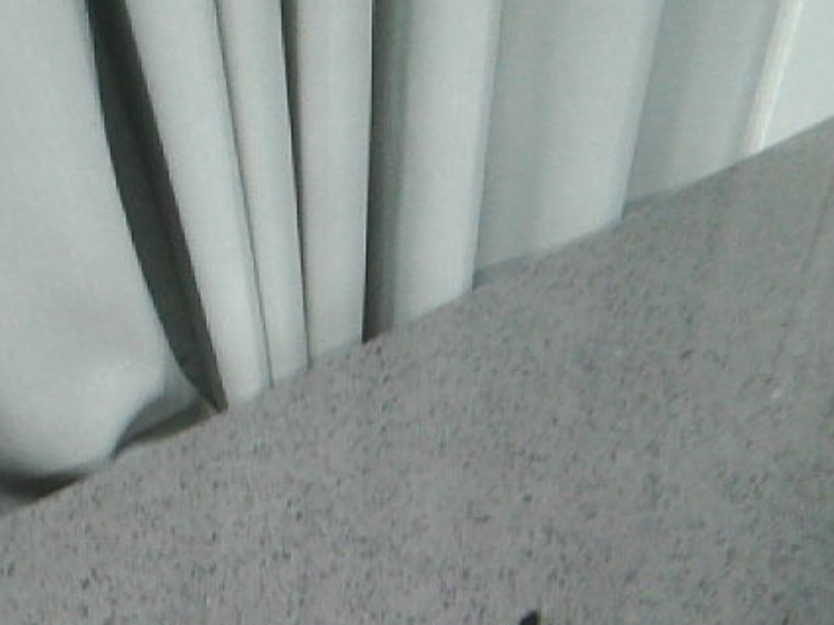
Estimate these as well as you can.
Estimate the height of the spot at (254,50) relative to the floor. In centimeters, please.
13.1
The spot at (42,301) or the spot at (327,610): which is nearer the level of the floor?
spot at (327,610)
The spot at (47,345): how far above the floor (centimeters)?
3.5
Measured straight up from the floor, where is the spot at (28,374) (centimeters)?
2.5
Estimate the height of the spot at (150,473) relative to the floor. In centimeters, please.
0.0
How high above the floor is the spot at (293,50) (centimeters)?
12.1
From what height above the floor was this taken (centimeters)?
23.5
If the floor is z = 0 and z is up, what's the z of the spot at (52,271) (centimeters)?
6.5
